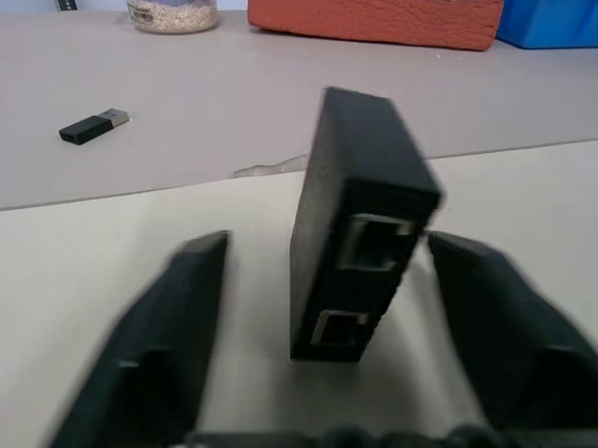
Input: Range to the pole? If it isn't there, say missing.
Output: missing
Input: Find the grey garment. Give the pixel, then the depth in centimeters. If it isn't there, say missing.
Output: missing
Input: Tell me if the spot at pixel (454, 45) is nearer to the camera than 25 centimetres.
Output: no
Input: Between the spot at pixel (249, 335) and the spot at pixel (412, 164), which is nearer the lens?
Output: the spot at pixel (412, 164)
